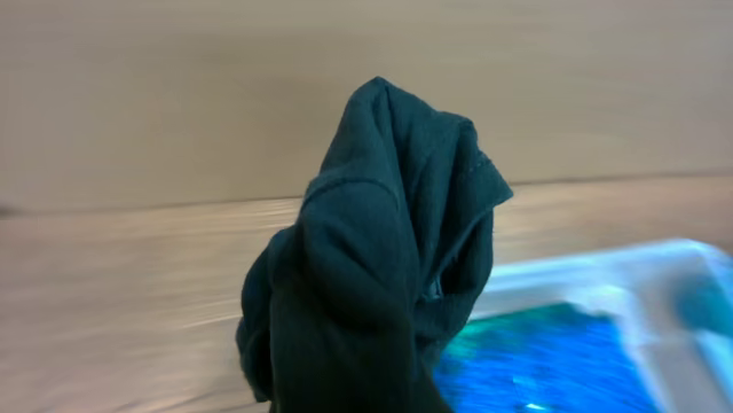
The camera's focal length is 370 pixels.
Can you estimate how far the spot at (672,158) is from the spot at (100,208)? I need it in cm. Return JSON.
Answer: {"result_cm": 85.9}
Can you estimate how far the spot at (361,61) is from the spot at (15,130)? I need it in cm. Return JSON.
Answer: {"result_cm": 36.0}
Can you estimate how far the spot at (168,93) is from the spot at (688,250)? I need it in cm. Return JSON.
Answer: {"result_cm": 56.4}
